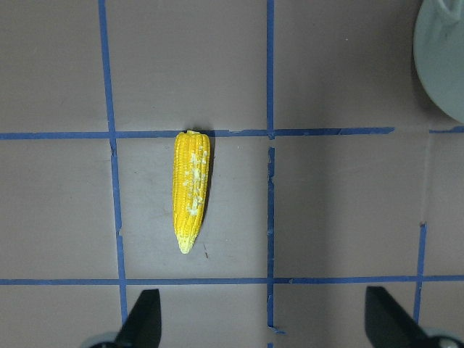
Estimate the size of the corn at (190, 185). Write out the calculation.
Physical span ≈ 18.2 cm
Edges: (186, 254), (194, 131)
Apparent span = sqrt((194 - 186)^2 + (254 - 131)^2) = 123 px
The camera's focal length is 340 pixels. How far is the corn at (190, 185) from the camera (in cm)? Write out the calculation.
Distance from the camera = focal length * physical span / apparent span = 340 * 18.2 / 123 = 50.3 cm
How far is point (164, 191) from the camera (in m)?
0.519
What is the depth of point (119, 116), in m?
0.497
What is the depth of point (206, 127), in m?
0.500
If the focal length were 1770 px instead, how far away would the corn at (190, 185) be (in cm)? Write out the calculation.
Distance from the camera = focal length * physical span / apparent span = 1770 * 18.2 / 123 = 261.9 cm
